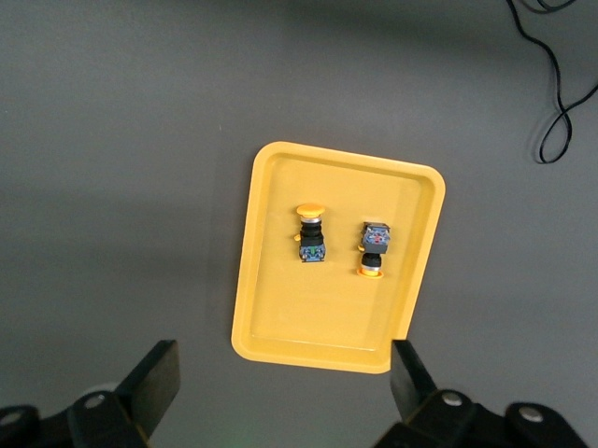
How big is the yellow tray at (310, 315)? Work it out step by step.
True span ≈ 26.4 cm
Edges: (243, 246), (421, 276)
Span in the image = √((421 − 243)² + (276 − 246)²) = 181 px
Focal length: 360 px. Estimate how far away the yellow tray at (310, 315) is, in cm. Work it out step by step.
Depth = focal length × true span / span in the image = 360 × 26.4 / 181 = 52.5 cm
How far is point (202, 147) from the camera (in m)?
0.496
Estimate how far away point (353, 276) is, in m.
0.555
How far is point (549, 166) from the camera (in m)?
0.524
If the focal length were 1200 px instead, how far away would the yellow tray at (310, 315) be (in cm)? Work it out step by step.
Depth = focal length × true span / span in the image = 1200 × 26.4 / 181 = 175.0 cm
